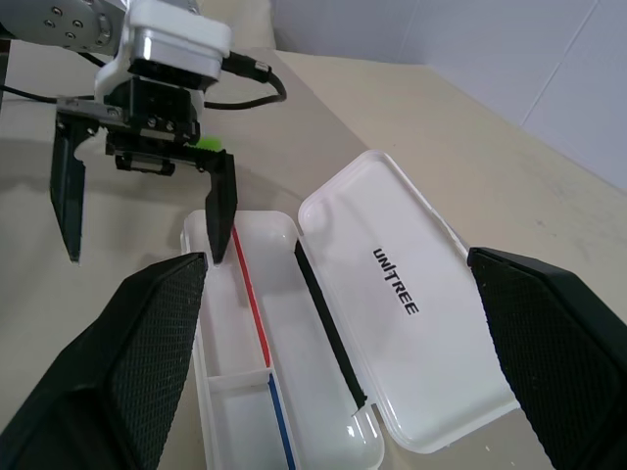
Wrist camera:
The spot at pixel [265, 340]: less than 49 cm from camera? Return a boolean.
true

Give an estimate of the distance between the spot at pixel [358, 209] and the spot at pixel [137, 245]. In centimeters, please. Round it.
around 17 cm

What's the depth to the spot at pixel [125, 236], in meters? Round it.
around 0.29 m

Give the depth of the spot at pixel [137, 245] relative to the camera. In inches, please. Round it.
around 11 in

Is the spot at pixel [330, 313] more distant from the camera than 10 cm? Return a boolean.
true

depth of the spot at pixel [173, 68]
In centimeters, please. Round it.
around 18 cm

